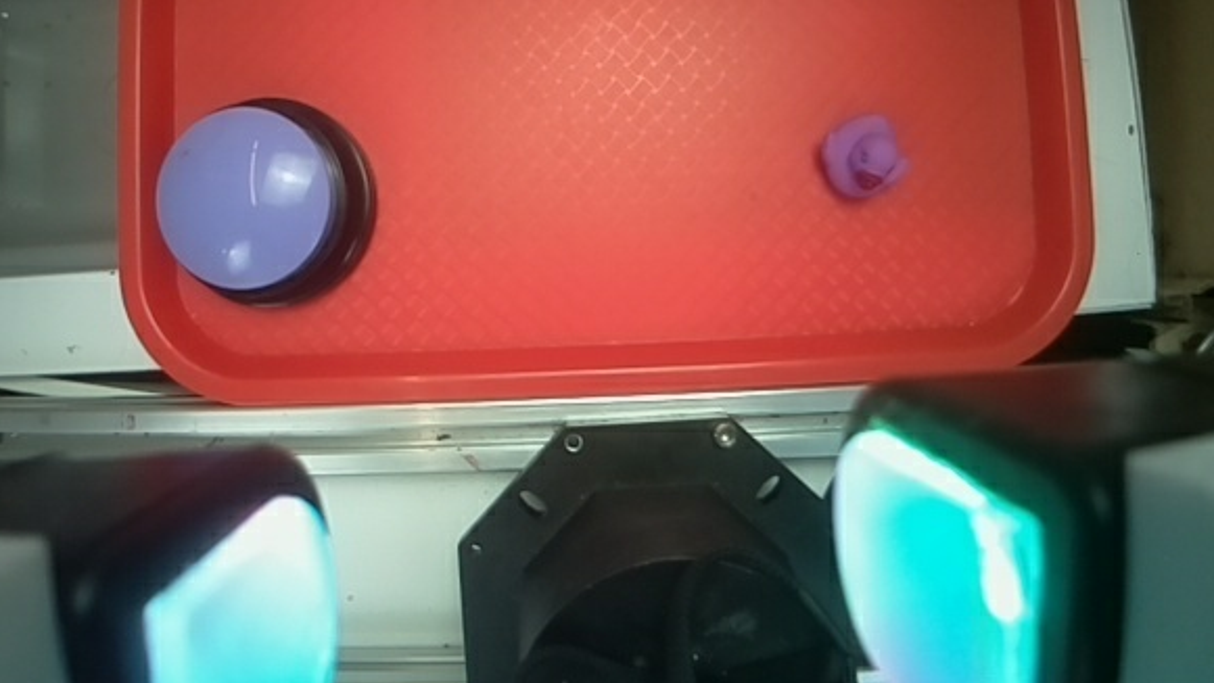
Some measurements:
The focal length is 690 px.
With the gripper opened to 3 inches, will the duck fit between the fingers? yes
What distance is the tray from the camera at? The estimated depth of the tray from the camera is 12.6 inches.
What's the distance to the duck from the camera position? The z-distance from the camera to the duck is 11.9 inches.
